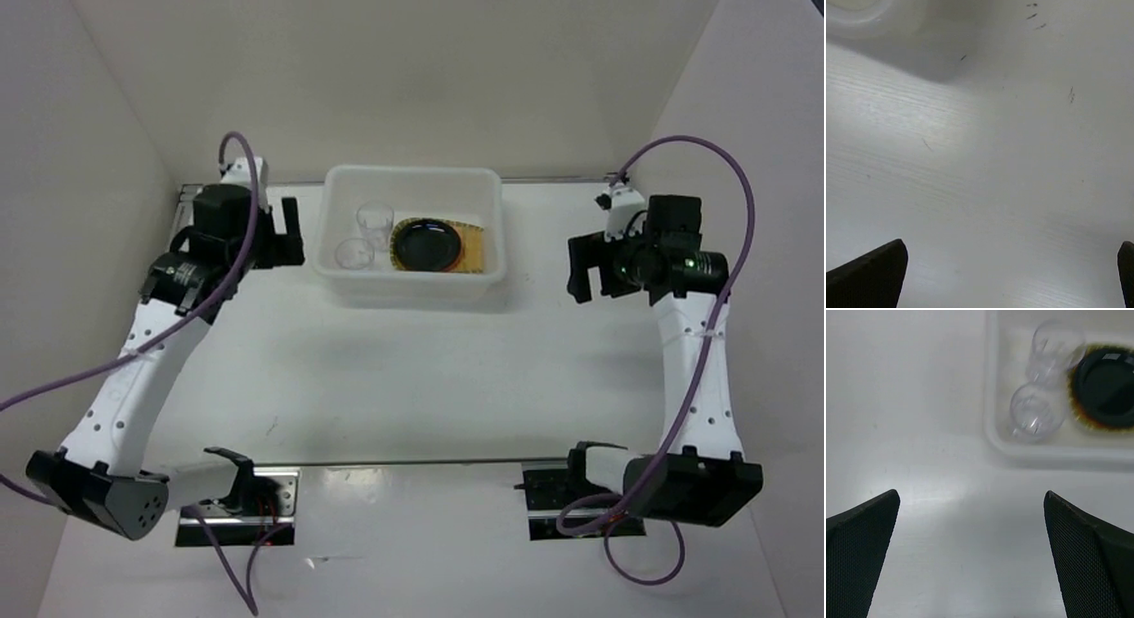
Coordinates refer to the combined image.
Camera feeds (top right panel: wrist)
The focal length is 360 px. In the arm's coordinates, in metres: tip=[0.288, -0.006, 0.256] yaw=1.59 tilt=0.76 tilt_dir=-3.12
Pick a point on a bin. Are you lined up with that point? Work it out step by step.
Bin: at (897, 10)
Spot straight below the gripper: (1022, 195)
Error right in the picture ≈ -0.084 m
Error up in the picture ≈ 0.140 m
Picture right, in the arm's axes = (cos(yaw), sin(yaw)) = (cos(1.59), sin(1.59)) = (-0.019, 1.000)
Picture up, in the arm's axes = (-sin(yaw), cos(yaw)) = (-1.000, -0.019)
Move = error right × picture right + error up × picture up = -0.084 × (-0.019, 1.000) + 0.140 × (-1.000, -0.019) = (-0.138, -0.087) m
New position = tip + move = (0.288, -0.006) + (-0.138, -0.087) = (0.150, -0.093) m
Distance to move = √((-0.138)² + (-0.087)²) = 0.163 m
Lined up (within 0.02 m)? 0.163 ≥ 0.02, so no
